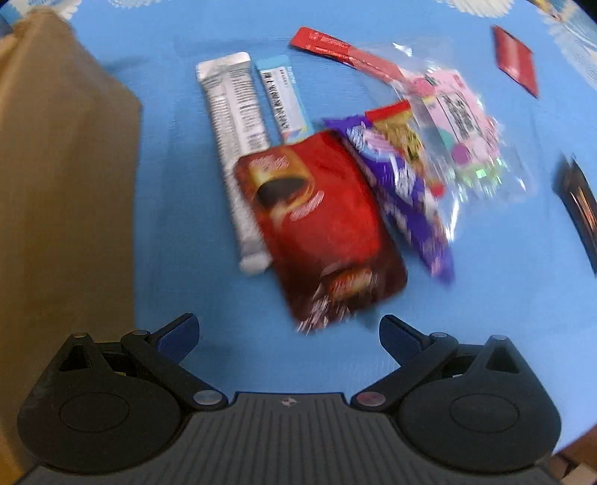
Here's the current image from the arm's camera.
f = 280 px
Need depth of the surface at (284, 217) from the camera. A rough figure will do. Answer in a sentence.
In this image, the depth of the surface at (284, 217) is roughly 0.15 meters.
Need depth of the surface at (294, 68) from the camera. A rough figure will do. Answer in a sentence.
In this image, the depth of the surface at (294, 68) is roughly 0.17 meters.
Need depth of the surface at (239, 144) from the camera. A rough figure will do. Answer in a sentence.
In this image, the depth of the surface at (239, 144) is roughly 0.16 meters.
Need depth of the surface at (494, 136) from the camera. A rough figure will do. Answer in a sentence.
In this image, the depth of the surface at (494, 136) is roughly 0.16 meters.
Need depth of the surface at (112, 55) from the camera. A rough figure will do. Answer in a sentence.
In this image, the depth of the surface at (112, 55) is roughly 0.18 meters.
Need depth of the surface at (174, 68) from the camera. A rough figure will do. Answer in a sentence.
In this image, the depth of the surface at (174, 68) is roughly 0.17 meters.
